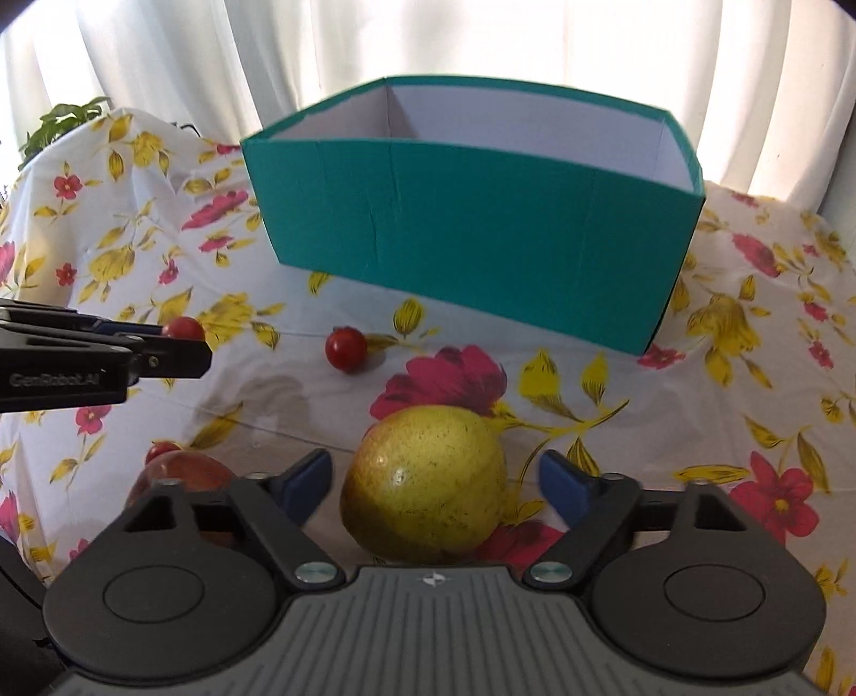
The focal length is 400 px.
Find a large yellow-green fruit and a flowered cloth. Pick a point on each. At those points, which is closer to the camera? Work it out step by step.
Large yellow-green fruit: at (423, 491), depth ≈ 11.3 cm
Flowered cloth: at (135, 218), depth ≈ 36.7 cm
Compare the depths: 11.3 < 36.7
Answer: large yellow-green fruit
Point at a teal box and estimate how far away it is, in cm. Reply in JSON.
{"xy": [545, 206], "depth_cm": 17.8}
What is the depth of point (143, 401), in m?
0.221
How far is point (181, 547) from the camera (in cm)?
5.4
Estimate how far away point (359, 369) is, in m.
0.227
